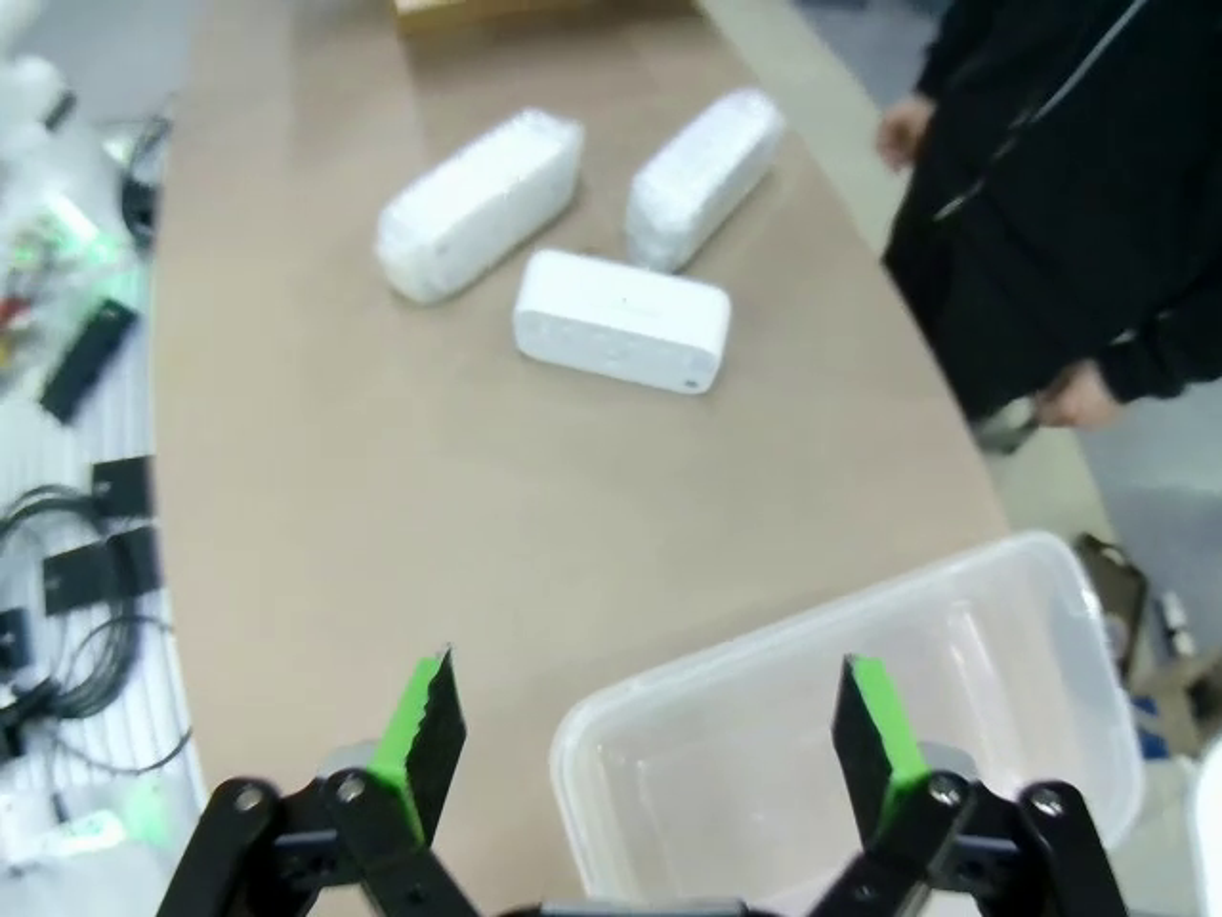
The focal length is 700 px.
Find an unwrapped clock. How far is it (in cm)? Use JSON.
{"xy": [621, 318], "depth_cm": 41.7}
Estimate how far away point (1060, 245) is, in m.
0.517
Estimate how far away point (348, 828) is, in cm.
8.3
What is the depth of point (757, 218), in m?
0.544
